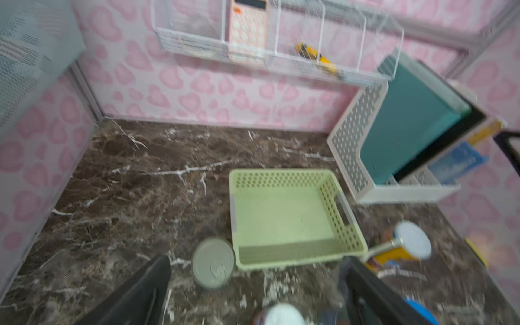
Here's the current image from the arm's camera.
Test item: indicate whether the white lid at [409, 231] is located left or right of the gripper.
Relative to the end effector, the white lid at [409, 231] falls on the right.
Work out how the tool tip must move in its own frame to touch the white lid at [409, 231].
The fingertips will meet the white lid at [409, 231] after a gripper-frame move of 30.3 cm right, 18.6 cm down and 19.6 cm forward.
